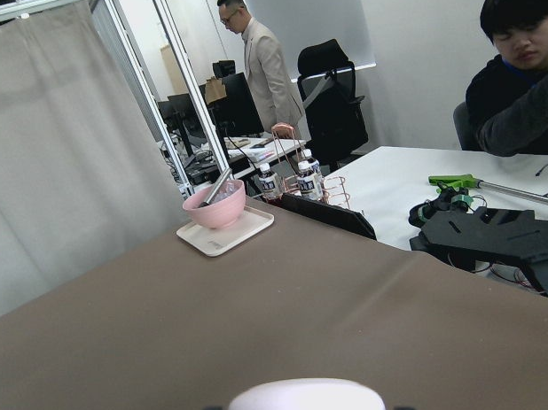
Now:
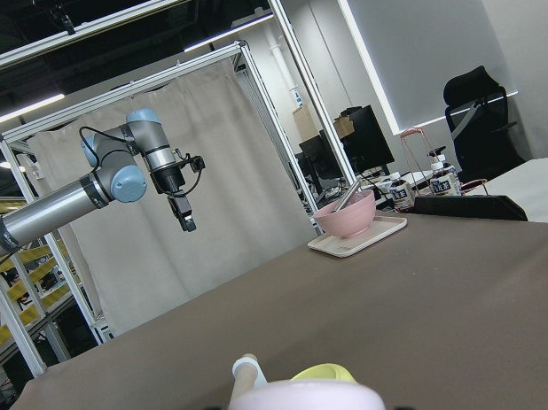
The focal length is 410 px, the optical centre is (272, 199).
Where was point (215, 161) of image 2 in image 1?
[70, 123]
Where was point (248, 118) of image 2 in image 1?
[110, 75]
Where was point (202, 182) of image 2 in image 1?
[54, 147]
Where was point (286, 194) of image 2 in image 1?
[153, 161]
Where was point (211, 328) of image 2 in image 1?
[72, 342]
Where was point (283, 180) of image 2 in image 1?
[149, 146]
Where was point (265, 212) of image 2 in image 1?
[130, 181]
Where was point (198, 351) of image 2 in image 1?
[58, 373]
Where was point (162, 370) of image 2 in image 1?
[16, 399]
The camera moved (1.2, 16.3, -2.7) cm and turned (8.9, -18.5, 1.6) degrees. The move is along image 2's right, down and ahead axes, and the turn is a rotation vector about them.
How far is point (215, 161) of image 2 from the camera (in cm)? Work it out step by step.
Same point in image 1: (70, 123)
Lens distortion: small
With the camera's turn undone = (70, 123) rotated by (-8.9, 18.5, -1.6) degrees = (217, 195)
Shift in y = 195 − 161 = 34 px
Pixels from centre = 195 − 199 = -4 px
Depth = (focal length × move down − pixels from centre × move ahead) ÷ shift = (410 × 16.3 − (-4) × (-2.7)) ÷ 34 = (6683 − 10.8) ÷ 34 = 6672.2 ÷ 34 = 196.2 cm
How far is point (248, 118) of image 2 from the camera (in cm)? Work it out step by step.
Same point in image 1: (110, 75)
Lens distortion: small
With the camera's turn undone = (110, 75) rotated by (-8.9, 18.5, -1.6) degrees = (251, 151)
Shift in y = 151 − 118 = 33 px
Pixels from centre = 151 − 199 = -48 px
Depth = (focal length × move down − pixels from centre × move ahead) ÷ shift = (410 × 16.3 − (-48) × (-2.7)) ÷ 33 = (6683 − 129.6) ÷ 33 = 6553.4 ÷ 33 = 198.6 cm
